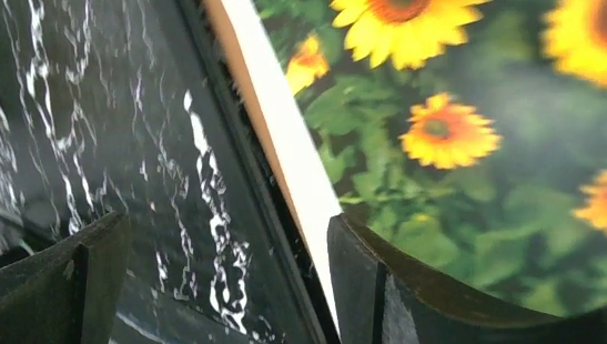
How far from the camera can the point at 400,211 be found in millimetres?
284

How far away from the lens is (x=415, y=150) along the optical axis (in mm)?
264

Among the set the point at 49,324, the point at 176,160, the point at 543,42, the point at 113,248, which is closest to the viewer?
the point at 49,324

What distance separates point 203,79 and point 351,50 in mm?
113

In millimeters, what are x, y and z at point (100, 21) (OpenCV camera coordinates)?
(-157, -116, 354)

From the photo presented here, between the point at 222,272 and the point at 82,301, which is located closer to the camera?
the point at 82,301

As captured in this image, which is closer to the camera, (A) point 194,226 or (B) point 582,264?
(B) point 582,264

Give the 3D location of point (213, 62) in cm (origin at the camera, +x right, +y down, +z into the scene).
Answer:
(-6.0, -7.2, 31.3)

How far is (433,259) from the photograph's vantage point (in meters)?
0.287

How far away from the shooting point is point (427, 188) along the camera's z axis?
270 mm

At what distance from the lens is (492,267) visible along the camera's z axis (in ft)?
0.887

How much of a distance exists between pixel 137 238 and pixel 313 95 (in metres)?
0.256

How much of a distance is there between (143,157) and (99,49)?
94 mm

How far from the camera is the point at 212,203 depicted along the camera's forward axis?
1.214 ft

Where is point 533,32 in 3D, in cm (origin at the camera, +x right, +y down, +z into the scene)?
(9.7, -6.0, 21.6)

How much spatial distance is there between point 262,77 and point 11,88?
32.1 cm

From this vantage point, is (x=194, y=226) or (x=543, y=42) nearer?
(x=543, y=42)

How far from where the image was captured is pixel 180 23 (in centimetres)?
31.5

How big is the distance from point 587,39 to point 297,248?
0.688 feet

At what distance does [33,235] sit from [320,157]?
1.497 feet

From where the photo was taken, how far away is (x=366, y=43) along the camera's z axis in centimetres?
25.3

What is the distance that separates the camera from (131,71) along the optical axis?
35.9 centimetres

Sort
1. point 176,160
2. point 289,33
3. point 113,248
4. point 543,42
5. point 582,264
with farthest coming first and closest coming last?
point 176,160 > point 289,33 > point 582,264 > point 543,42 > point 113,248
